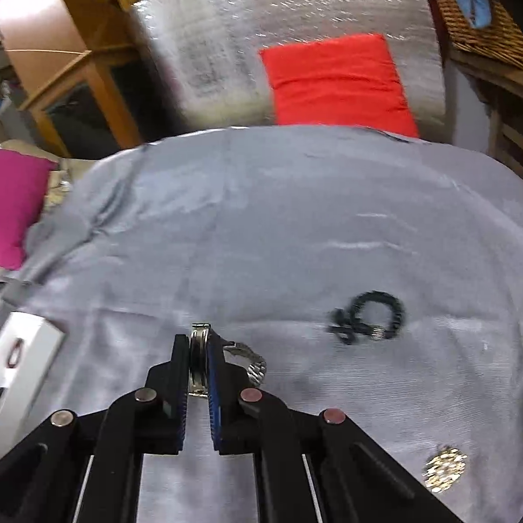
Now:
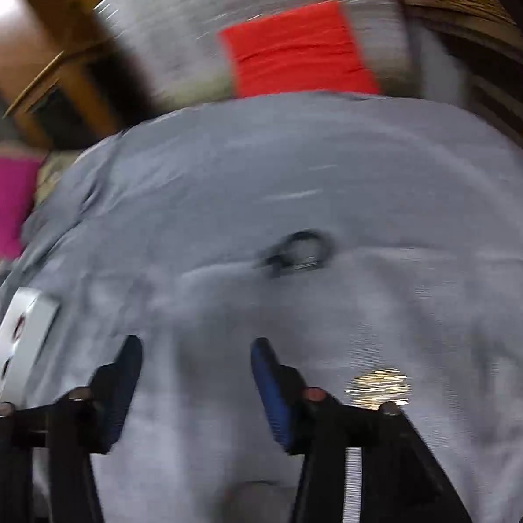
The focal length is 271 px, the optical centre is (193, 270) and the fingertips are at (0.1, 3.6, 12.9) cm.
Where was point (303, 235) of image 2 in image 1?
[374, 296]
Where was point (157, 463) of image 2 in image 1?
out of view
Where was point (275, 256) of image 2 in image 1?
[342, 319]
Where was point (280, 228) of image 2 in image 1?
[339, 283]
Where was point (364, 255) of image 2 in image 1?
[437, 327]
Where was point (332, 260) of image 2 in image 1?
[403, 330]
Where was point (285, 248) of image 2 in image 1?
[354, 311]
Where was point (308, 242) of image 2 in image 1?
[379, 305]
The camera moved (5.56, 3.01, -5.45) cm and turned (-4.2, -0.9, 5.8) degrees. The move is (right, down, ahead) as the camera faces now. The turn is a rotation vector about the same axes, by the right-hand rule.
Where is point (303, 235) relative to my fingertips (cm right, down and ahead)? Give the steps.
Same point in image 1: (374, 296)
Lens distortion: too large to triangulate
Depth by eye ≈ 28.1 cm
Right of the camera ≈ 12.3 cm
Down from the camera ≈ -3.9 cm
Offset = (right, down, depth) - fingertips = (12.3, -3.9, 28.1) - (0.1, 3.6, 12.9) = (12.2, -7.5, 15.2) cm
Would closing now pinch that exact spot? no
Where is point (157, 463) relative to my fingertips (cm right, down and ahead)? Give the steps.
Same point in image 1: out of view, so can't triangulate
Depth by eye ≈ 19.9 cm
Right of the camera ≈ -3.3 cm
Down from the camera ≈ 17.5 cm
Offset = (right, down, depth) - fingertips = (-3.3, 17.5, 19.9) - (0.1, 3.6, 12.9) = (-3.4, 13.9, 7.0) cm
Would closing now pinch that exact spot? no
